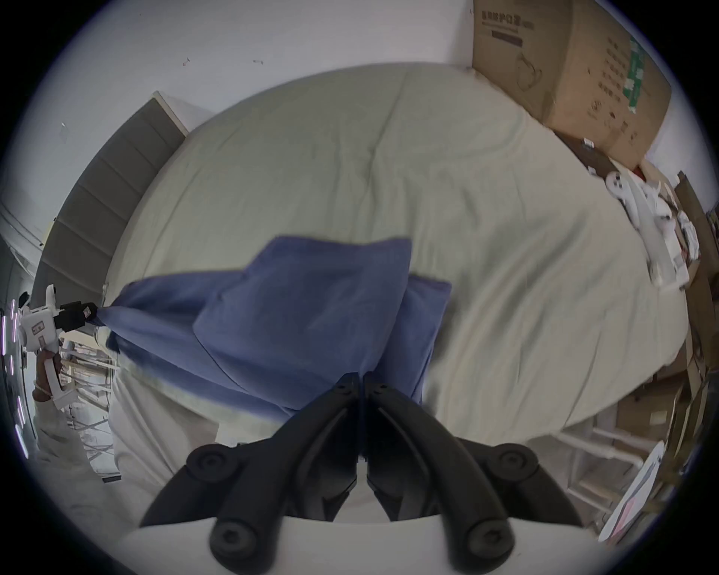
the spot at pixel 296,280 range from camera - 219 mm
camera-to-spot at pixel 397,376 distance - 160 mm
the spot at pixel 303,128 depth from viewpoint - 364 mm
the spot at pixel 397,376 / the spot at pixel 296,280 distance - 138 mm
